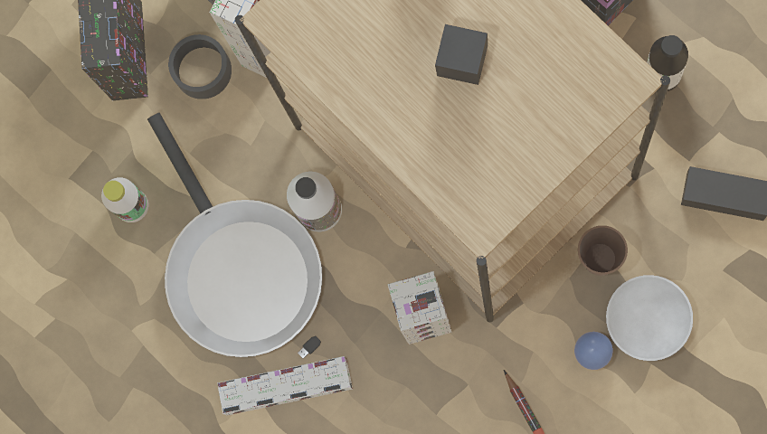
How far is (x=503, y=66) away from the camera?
2.13 m

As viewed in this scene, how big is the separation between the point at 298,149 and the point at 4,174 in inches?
18.38

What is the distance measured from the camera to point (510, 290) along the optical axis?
2.67 m

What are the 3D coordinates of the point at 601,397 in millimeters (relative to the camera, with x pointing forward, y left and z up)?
(2641, -325, -270)

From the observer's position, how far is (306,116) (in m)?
2.54

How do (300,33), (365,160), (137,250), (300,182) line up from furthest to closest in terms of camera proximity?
(137,250)
(300,182)
(365,160)
(300,33)

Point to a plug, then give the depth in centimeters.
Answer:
[309,346], 267.9 centimeters

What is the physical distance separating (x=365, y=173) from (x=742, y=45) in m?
0.64

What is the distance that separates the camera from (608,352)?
260.5 centimetres

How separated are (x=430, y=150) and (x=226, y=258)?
681 millimetres

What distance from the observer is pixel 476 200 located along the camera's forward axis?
2.11m

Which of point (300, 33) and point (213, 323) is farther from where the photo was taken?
point (213, 323)

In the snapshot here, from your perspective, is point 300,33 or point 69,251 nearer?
point 300,33

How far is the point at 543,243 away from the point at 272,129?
1.674ft

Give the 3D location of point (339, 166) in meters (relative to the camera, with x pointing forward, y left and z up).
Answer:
(2.721, 0.068, 0.077)

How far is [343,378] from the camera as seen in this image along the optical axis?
2.64 m

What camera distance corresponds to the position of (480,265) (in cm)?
209.4

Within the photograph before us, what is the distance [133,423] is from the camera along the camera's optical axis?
268.8 centimetres

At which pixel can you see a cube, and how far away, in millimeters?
(461, 54), 2087 millimeters
